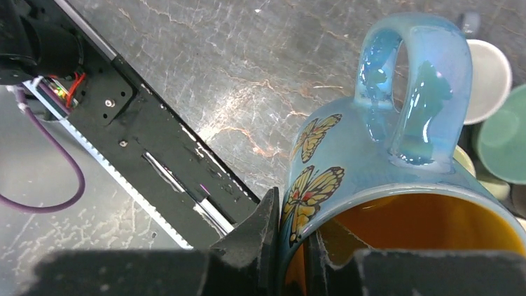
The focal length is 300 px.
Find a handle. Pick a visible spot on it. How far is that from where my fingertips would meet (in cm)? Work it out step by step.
Where the fingertips would meet: pixel (292, 195), depth ≈ 15.0 cm
Handle: pixel (426, 134), depth ≈ 9.0 cm
Ahead = object depth − fingertip depth = 9.0 − 15.0 = -6.0 cm
Right of the fingertips ≈ 4.0 cm
Down from the fingertips ≈ -2.5 cm
Straight-line distance = √(ahead² + right² + down²) = √((-6.0)² + 4.0² + (-2.5)²) = 7.6 cm
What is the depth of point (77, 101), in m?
0.395
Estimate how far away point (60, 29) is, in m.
0.352
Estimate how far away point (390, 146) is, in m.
0.099
